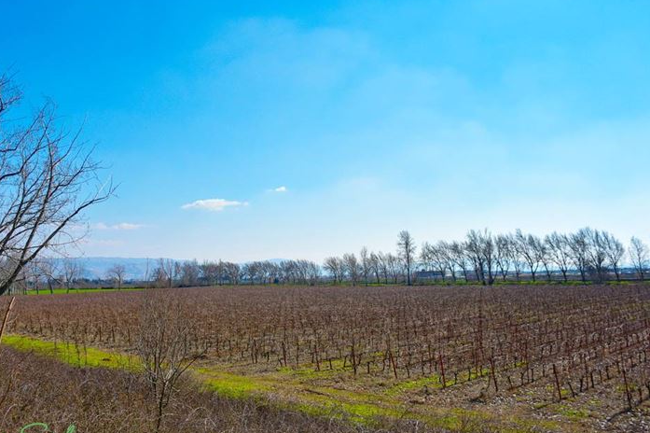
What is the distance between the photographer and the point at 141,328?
7.70 metres

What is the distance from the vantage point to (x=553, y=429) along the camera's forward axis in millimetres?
9104

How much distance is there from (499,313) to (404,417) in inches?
890

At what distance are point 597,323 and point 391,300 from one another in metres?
20.5

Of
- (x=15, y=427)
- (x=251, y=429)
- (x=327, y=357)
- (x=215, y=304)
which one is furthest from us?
(x=215, y=304)

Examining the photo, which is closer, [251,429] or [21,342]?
[251,429]

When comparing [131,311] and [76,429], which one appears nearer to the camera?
[76,429]

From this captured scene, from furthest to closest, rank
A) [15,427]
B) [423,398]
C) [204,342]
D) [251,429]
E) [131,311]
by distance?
[131,311] → [204,342] → [423,398] → [251,429] → [15,427]

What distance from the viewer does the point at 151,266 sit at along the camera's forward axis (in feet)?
34.1

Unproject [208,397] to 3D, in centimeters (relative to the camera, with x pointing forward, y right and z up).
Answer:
(1009, -298, -462)

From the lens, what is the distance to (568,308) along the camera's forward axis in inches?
1208

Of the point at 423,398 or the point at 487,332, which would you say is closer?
the point at 423,398

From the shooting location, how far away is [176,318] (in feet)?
25.9

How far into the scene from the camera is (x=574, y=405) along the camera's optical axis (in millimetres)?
10875

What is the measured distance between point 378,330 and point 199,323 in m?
11.6

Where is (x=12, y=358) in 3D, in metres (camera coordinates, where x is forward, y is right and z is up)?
(9.80, -7.93, -3.62)

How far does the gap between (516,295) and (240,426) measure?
4305cm

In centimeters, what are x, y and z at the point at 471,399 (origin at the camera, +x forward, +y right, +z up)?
(1164, 416, -525)

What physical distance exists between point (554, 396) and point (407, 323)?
13451 mm

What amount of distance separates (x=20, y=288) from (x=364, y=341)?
15.0m

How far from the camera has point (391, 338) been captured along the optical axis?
20.8 m

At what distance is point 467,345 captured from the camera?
18.4 m

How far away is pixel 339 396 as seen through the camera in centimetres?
1207
